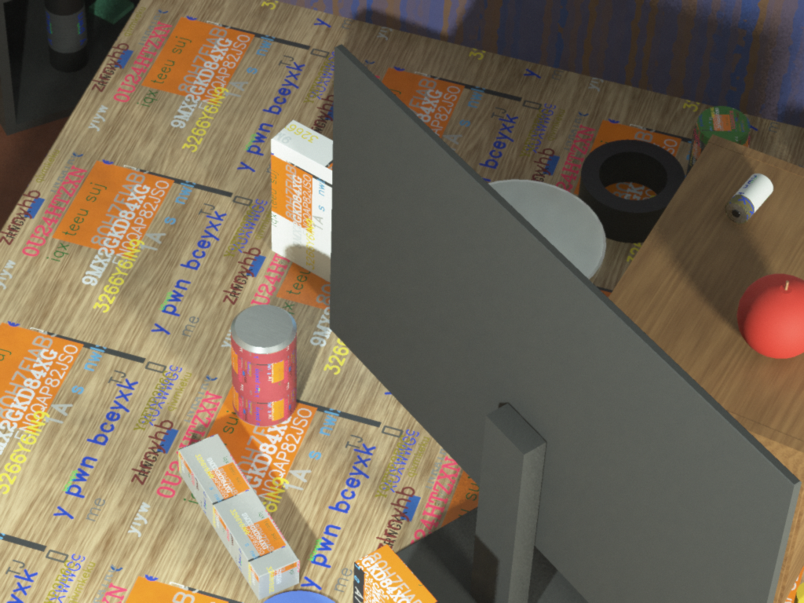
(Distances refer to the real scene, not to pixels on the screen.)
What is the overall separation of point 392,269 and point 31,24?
177.1cm

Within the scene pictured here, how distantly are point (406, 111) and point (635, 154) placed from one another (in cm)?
68.2

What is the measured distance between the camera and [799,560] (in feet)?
8.15

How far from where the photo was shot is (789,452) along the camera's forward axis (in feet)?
7.59

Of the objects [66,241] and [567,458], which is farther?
[66,241]

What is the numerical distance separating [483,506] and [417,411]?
0.14 metres

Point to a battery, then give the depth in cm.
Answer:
(749, 198), 248.7 cm

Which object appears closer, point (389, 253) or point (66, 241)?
point (389, 253)

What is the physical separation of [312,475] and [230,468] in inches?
3.66

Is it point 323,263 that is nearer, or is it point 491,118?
point 323,263

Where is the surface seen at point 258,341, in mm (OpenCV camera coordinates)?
(-142, 40, 2543)

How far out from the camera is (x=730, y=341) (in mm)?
2393

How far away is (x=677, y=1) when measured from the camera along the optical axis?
2.88 metres

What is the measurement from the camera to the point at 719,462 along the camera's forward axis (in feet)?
6.67

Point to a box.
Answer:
[302,197]

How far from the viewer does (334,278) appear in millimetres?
2490

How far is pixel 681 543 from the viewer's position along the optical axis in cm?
214.2

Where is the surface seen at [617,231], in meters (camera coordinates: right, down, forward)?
(0.237, -0.077, 2.811)

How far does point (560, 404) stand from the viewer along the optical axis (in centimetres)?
221.2
